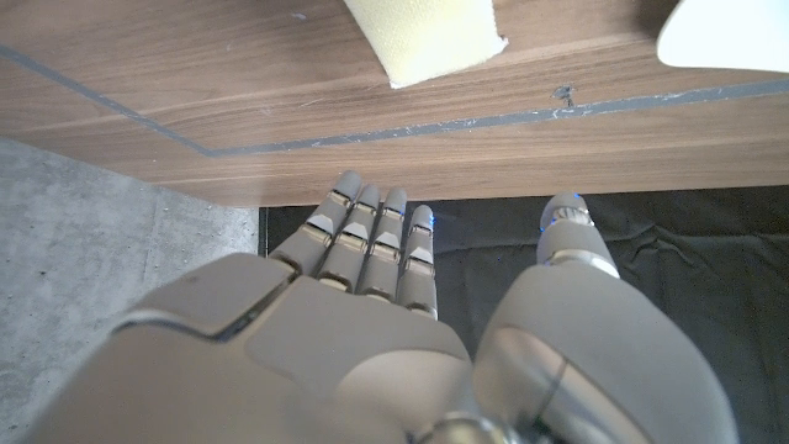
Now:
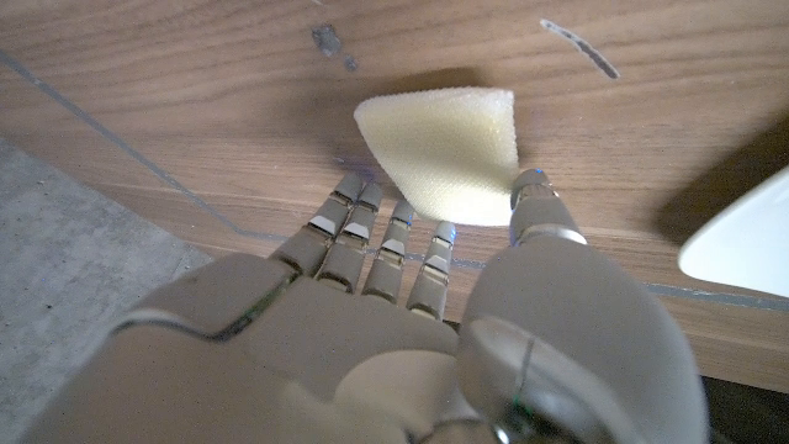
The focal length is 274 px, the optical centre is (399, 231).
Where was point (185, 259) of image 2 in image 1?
[160, 202]
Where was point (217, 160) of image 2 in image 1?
[157, 57]
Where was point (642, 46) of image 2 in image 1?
out of view
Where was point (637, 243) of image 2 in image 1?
[618, 50]
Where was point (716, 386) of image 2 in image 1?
[670, 195]
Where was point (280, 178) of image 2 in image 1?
[237, 64]
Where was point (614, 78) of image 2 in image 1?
out of view
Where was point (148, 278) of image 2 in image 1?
[130, 227]
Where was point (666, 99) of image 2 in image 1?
out of view
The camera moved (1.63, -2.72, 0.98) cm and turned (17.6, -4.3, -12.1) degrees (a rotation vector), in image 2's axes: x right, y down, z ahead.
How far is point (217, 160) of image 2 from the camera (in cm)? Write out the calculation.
Same point in image 1: (157, 57)
Lens distortion: small, but non-square pixels can throw off triangulation
Depth ≈ 23.7 cm
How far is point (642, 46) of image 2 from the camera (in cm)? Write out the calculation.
Same point in image 1: out of view, so can't triangulate
Depth ≈ 9.6 cm
